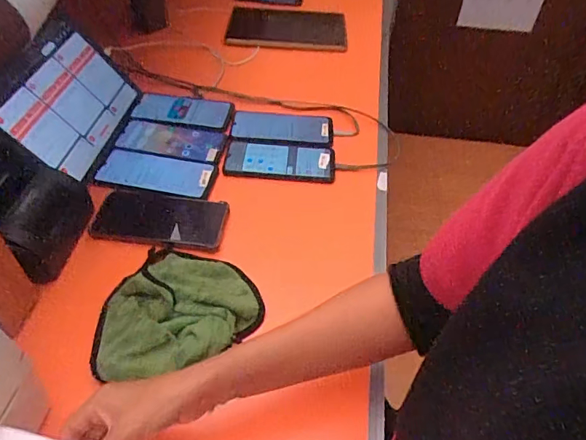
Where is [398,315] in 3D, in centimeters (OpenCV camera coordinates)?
(9.6, 8.7, 41.2)

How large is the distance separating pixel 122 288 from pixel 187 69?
674 millimetres

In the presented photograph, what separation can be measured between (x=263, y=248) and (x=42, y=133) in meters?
0.333

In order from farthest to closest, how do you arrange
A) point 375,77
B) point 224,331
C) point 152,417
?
point 375,77, point 224,331, point 152,417

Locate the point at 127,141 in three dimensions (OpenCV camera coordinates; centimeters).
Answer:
(-25.2, -12.0, 69.2)

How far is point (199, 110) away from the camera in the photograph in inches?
30.53

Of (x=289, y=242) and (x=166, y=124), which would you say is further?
(x=166, y=124)

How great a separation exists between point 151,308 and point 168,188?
20.5cm

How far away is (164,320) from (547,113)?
0.532m

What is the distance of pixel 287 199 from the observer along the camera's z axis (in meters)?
0.660

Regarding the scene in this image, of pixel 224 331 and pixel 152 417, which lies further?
pixel 224 331

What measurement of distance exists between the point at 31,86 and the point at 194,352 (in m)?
0.429

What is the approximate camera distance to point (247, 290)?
0.532 meters

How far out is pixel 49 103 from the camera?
2.038ft

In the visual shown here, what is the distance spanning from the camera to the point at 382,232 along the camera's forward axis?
0.676 m

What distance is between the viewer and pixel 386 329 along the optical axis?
0.413 m

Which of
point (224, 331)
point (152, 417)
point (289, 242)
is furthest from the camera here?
point (289, 242)

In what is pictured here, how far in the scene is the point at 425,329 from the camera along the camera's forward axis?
1.378 feet

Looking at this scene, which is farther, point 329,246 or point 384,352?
point 329,246

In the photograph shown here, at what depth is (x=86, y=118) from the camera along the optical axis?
670 millimetres

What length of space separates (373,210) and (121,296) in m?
0.367

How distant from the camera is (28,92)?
1.965 feet

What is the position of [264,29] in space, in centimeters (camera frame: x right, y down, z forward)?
(-7.5, -50.5, 120.2)
